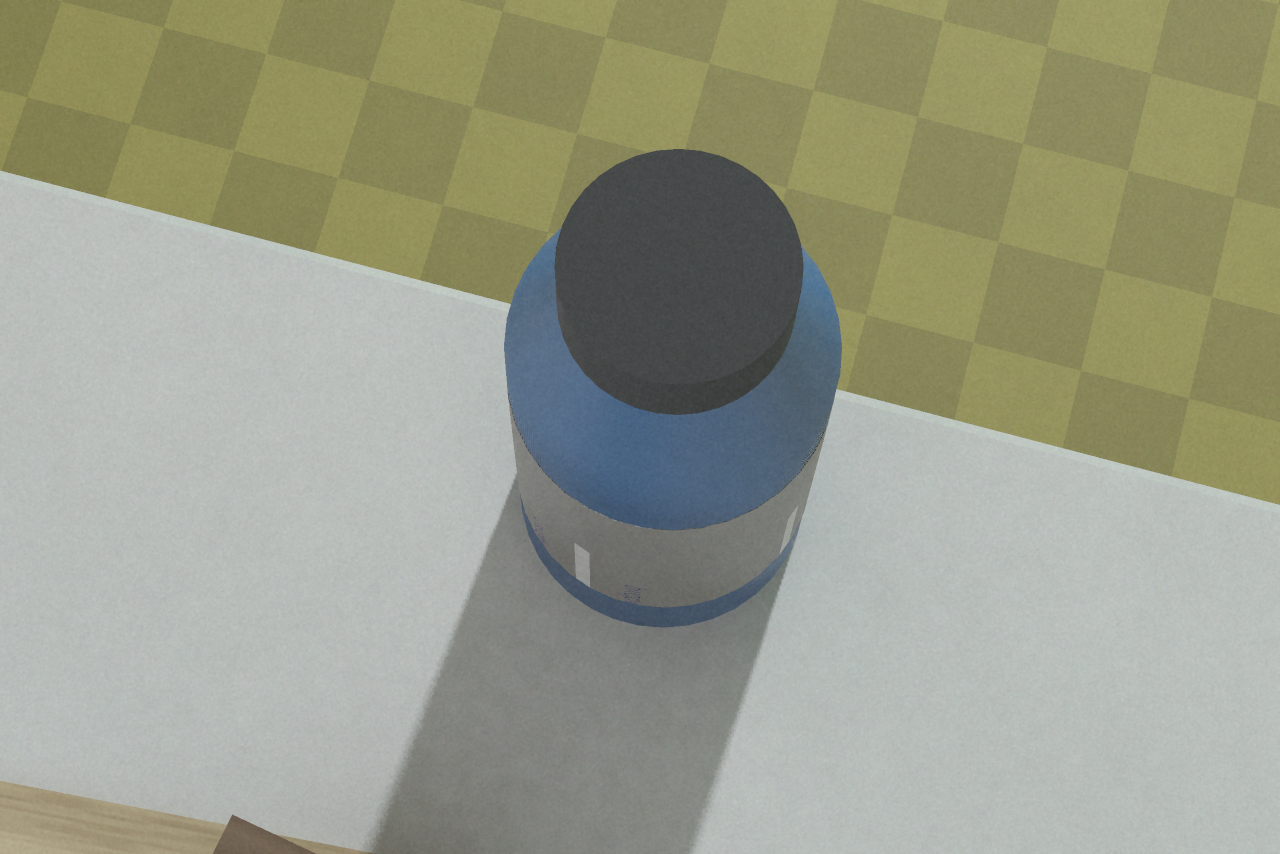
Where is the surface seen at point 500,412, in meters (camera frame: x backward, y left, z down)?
(-0.446, 0.022, -0.002)

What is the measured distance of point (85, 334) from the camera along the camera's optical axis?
449 millimetres

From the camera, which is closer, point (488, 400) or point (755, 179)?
point (755, 179)

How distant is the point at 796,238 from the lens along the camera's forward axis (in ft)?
1.123

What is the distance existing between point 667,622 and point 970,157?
0.821m

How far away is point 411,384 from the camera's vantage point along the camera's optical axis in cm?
44.7

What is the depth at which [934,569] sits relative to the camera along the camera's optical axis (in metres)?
0.440

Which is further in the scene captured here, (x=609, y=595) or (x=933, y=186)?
(x=933, y=186)

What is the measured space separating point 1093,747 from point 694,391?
123 mm

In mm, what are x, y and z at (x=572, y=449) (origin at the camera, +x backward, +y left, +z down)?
(-363, 9, 3)

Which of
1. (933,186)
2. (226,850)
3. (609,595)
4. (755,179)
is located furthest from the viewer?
(933,186)

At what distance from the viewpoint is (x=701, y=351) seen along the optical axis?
1.110 feet

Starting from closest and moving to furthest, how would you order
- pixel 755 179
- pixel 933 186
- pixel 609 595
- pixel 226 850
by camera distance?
pixel 755 179, pixel 226 850, pixel 609 595, pixel 933 186

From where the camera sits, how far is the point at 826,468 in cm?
44.4

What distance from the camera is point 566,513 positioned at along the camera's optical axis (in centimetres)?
38.8

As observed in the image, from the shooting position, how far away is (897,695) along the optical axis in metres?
0.434

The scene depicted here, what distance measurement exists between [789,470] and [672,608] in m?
0.059

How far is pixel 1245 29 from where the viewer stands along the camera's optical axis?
1.247 m

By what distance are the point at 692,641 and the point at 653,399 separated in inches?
3.90

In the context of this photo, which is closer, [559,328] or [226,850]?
[559,328]

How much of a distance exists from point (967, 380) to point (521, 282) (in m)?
0.842

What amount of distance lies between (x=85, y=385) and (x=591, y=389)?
0.404ft

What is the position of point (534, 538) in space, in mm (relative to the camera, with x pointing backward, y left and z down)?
(-432, 16, 17)
